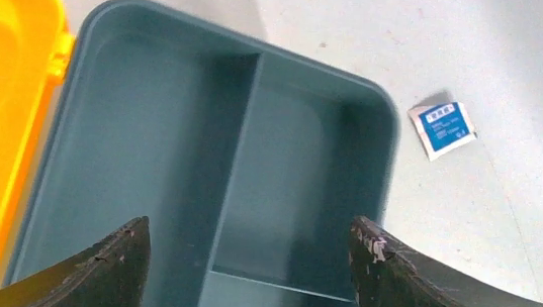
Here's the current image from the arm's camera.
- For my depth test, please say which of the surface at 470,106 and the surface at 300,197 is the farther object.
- The surface at 470,106
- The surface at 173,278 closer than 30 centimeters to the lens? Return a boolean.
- True
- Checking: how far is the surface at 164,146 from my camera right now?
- About 20.5 centimeters
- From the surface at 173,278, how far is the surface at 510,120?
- About 36.1 centimeters
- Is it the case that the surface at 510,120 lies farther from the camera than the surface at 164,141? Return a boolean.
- True
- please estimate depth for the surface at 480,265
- About 39.0 centimeters
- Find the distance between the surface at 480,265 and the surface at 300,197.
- About 24.9 centimeters
